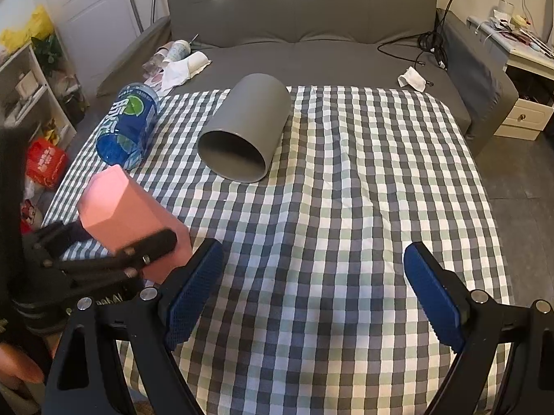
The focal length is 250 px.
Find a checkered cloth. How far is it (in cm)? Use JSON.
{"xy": [313, 334], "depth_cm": 15.9}
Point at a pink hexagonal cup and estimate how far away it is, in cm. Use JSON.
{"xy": [119, 213], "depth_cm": 12.2}
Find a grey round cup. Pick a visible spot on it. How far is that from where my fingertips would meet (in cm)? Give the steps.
Where the fingertips would meet: at (317, 243), depth ≈ 12.9 cm
Grey round cup: at (224, 150), depth ≈ 25.4 cm
Ahead = object depth - fingertip depth = 25.4 - 12.9 = 12.5 cm
Right of the fingertips ≈ -9.6 cm
Down from the fingertips ≈ -6.1 cm
Straight-line distance = √(ahead² + right² + down²) = √(12.5² + (-9.6)² + (-6.1)²) = 16.9 cm
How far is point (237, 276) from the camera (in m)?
0.188
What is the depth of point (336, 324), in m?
0.163
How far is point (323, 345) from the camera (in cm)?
15.3
